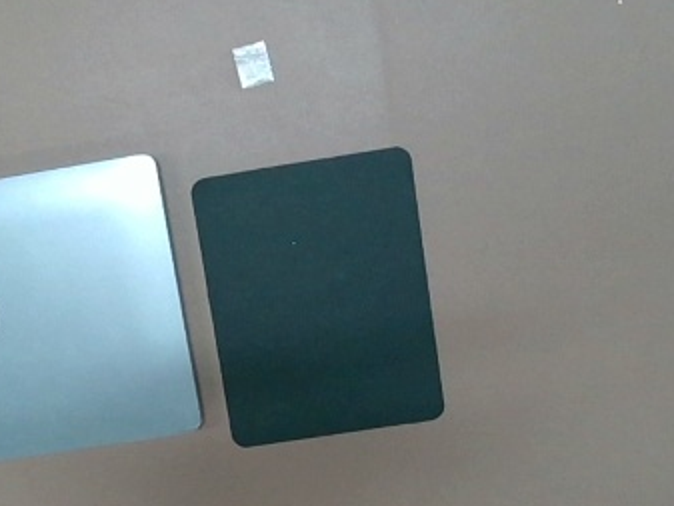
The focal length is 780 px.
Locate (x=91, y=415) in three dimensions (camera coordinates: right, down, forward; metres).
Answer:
(-0.186, 0.123, 0.566)

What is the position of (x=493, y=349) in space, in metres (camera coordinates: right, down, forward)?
(0.115, 0.072, 0.599)

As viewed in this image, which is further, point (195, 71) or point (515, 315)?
point (515, 315)

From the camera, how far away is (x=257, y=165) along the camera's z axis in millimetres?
570

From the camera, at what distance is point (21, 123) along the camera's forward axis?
551 mm

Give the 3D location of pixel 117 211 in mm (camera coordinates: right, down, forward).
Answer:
(-161, -31, 553)

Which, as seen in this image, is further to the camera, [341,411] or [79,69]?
[341,411]

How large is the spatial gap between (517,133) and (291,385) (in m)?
0.249

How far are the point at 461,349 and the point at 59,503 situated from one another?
0.332 m

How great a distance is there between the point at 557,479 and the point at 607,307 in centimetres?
13.7

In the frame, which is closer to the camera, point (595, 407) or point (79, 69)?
point (79, 69)

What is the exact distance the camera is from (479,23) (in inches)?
22.70

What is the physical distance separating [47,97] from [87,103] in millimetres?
30

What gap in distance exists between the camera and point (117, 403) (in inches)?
22.32

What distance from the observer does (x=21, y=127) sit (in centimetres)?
55.1

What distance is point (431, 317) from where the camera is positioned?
1.940ft

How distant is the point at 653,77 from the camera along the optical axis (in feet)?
1.942

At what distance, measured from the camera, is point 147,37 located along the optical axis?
0.554 meters

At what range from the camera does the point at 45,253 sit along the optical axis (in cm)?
55.0

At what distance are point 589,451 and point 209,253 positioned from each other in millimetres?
326

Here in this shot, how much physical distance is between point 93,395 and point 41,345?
0.054 meters
